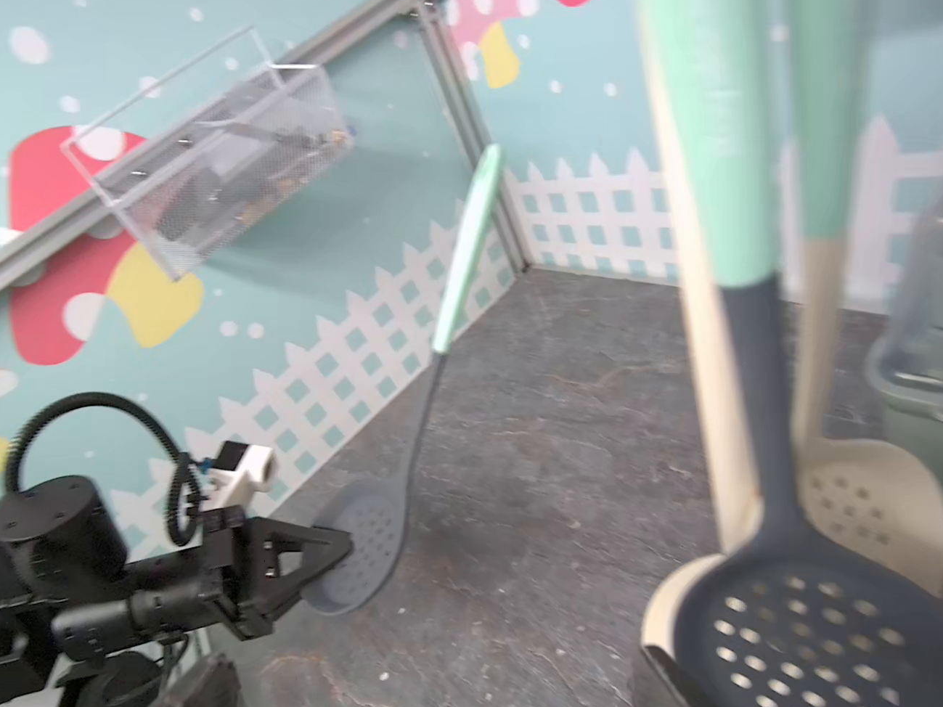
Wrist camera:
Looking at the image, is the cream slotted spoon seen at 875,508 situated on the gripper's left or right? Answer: right
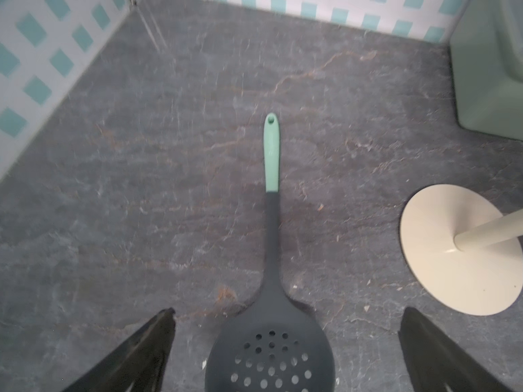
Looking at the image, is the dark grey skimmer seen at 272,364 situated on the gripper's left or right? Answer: left
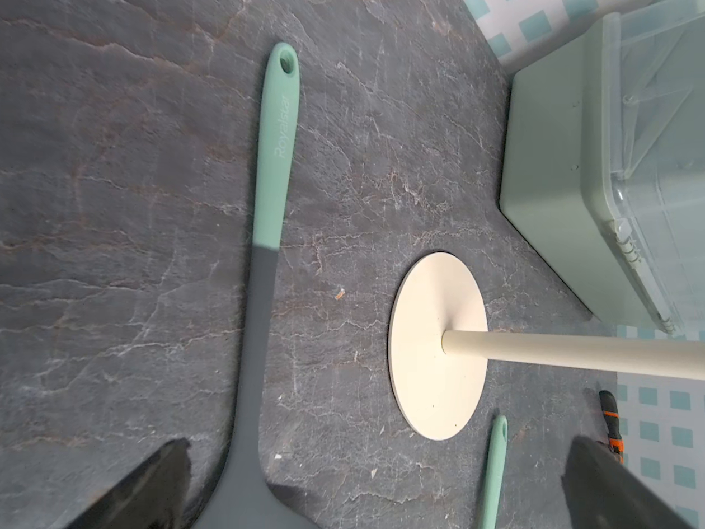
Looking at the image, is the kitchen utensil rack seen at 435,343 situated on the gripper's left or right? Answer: right
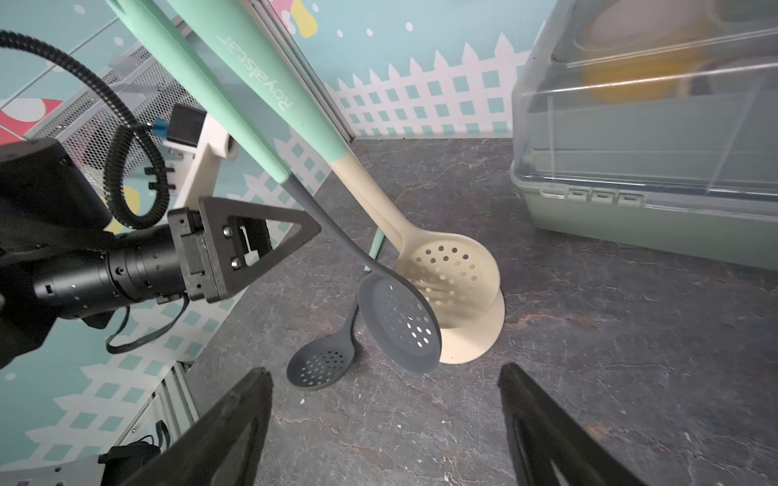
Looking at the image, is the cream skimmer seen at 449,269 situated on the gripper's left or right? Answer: right
